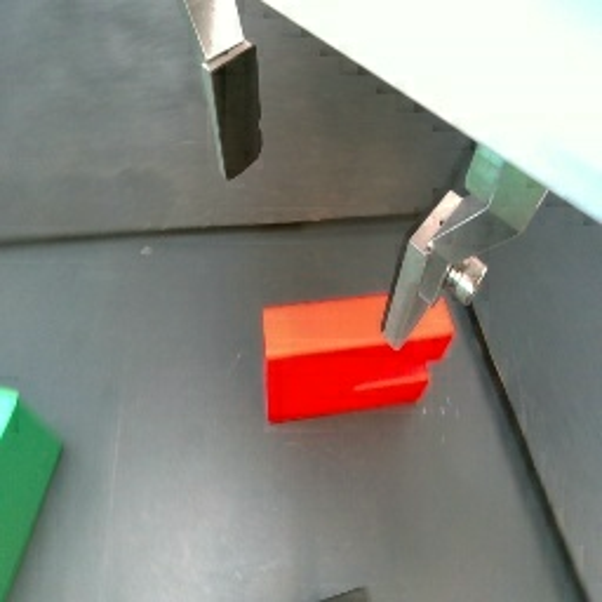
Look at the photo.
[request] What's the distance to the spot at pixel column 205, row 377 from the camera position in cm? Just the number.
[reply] 24.5
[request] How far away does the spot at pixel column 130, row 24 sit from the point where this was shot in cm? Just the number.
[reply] 26.7
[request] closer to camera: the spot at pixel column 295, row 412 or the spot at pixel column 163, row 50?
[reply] spot at pixel column 295, row 412
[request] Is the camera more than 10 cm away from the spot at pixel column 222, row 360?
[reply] yes
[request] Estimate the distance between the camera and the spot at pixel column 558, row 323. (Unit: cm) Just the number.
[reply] 22.9
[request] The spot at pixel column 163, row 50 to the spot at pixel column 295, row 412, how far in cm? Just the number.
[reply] 22.0
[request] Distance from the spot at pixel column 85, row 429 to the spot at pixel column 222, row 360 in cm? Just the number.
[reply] 8.9
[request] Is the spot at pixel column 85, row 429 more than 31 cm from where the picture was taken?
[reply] no
